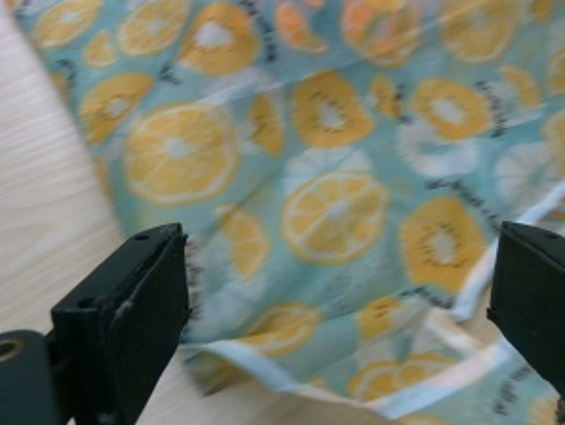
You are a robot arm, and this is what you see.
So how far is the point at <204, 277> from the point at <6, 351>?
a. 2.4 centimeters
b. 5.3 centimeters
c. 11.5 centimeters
c

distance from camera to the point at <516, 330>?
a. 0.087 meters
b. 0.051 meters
a

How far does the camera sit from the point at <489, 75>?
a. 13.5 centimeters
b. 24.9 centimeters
b

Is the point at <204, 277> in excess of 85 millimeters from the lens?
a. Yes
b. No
a

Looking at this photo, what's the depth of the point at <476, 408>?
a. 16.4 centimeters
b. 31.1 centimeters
a

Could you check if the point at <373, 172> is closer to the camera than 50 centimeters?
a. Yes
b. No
a

